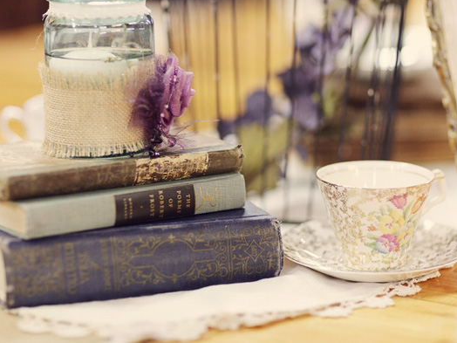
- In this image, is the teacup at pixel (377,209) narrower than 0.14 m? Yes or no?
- Yes.
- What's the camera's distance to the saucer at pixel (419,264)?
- Maybe 0.832 m.
